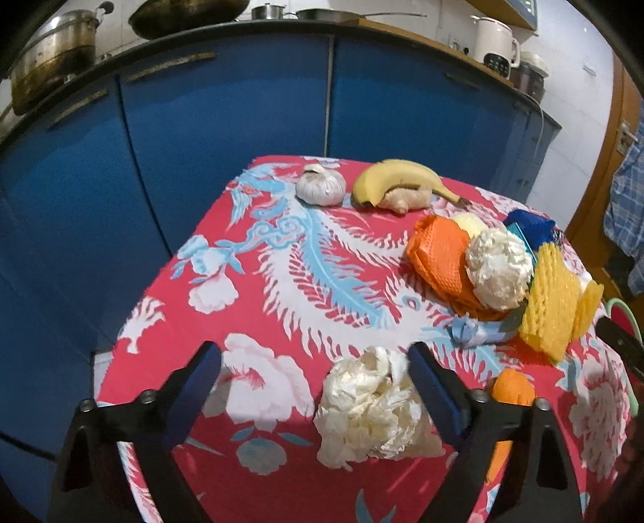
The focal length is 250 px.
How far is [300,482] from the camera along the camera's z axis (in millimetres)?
94

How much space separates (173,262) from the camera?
7.83 inches

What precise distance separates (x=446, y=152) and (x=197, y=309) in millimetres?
714

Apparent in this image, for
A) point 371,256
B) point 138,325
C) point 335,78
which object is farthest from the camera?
point 335,78

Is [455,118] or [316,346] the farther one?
[455,118]

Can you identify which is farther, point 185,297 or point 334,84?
point 334,84

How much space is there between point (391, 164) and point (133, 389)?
34.0cm

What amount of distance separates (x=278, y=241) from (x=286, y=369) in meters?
0.117

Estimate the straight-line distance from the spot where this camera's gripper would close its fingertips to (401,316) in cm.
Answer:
7.2

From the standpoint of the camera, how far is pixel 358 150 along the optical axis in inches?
19.56

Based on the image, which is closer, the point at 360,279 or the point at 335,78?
the point at 360,279

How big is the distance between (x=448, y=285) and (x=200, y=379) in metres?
0.164

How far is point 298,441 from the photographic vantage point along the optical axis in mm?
110

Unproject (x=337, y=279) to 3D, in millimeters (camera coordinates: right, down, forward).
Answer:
(16, 3, 191)

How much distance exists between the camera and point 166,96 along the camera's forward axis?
0.275 metres

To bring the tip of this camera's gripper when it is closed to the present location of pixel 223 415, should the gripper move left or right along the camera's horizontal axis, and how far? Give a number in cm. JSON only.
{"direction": "left", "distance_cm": 5.2}

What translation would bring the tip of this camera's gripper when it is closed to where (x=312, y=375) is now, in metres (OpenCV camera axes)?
(-0.002, 0.024, 0.008)

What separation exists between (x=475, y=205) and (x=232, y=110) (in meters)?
0.423

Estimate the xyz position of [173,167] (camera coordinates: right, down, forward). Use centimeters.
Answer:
(-26.7, -20.0, 37.6)

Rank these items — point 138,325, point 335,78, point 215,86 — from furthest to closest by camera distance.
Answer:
point 335,78, point 215,86, point 138,325

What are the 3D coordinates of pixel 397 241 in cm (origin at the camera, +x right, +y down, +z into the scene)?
(7.6, -3.2, 22.6)

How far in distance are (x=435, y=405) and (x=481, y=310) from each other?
123mm

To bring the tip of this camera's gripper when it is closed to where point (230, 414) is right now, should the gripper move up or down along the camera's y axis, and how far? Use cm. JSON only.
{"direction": "down", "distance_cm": 4.3}

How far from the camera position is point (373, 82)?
38.2 centimetres

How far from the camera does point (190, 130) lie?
342 mm

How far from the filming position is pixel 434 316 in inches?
6.60

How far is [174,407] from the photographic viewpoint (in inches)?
2.53
